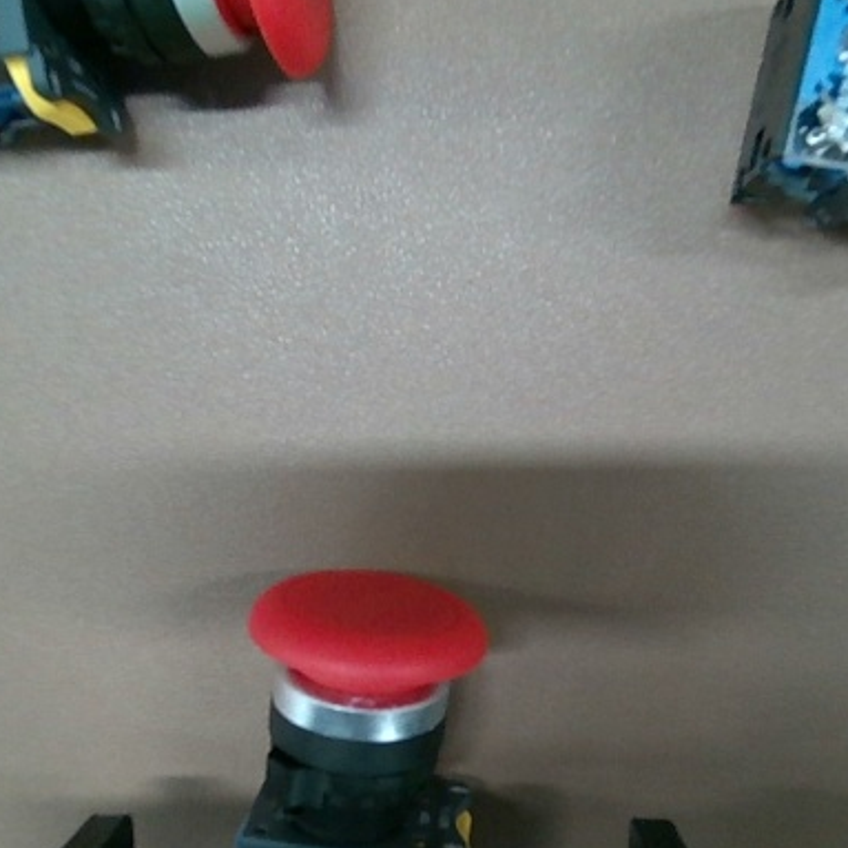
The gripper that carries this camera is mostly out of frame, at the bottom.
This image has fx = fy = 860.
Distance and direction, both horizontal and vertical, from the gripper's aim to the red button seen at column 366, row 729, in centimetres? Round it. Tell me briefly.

Jog 0 cm left and 3 cm up.

